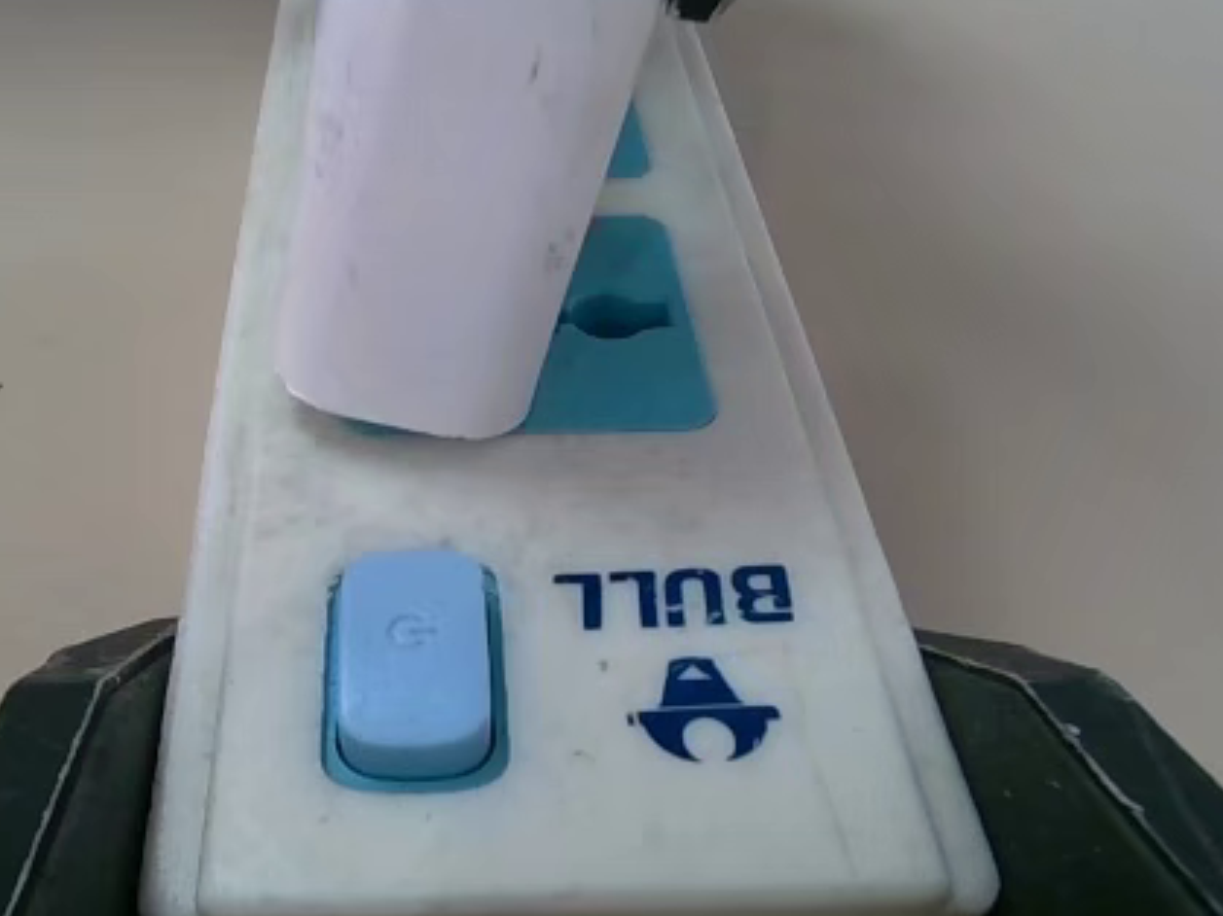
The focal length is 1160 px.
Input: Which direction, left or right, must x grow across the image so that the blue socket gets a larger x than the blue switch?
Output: right
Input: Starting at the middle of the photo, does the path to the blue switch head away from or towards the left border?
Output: towards
